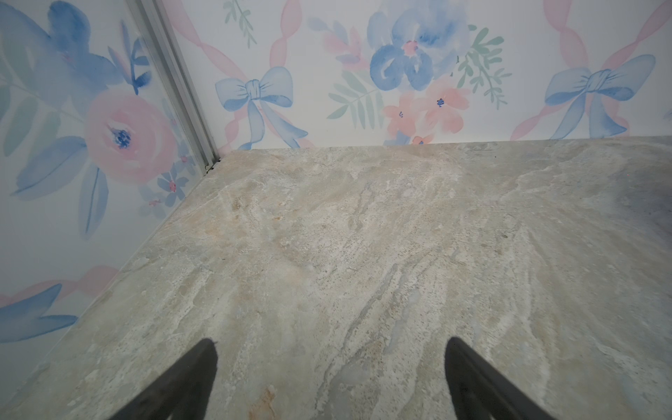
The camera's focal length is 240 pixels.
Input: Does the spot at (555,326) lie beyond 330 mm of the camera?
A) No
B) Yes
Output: A) No
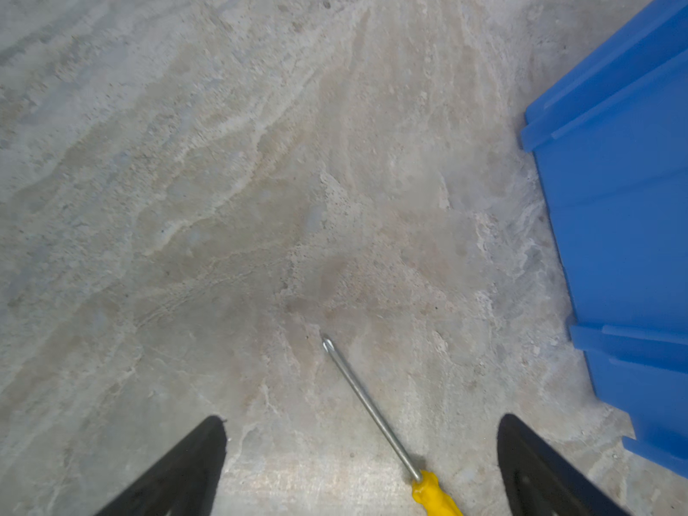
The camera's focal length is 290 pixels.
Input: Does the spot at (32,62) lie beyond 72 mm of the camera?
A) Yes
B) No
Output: A) Yes
